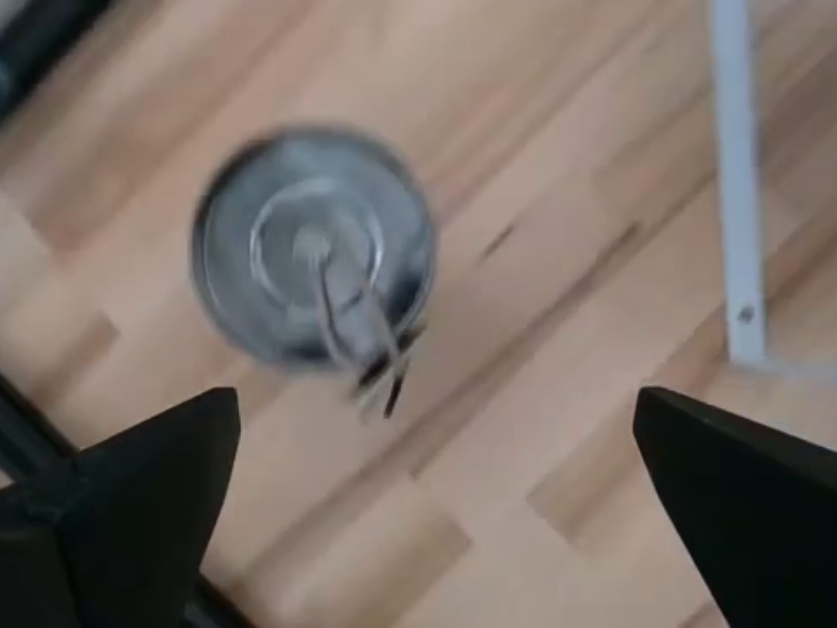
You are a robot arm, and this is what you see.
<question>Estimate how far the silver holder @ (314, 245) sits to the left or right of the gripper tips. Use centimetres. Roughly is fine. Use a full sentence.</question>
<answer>In the left-right direction, the silver holder @ (314, 245) is displaced from the claw by 3 cm left.</answer>
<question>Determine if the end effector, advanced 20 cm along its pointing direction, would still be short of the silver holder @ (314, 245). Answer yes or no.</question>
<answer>No.</answer>
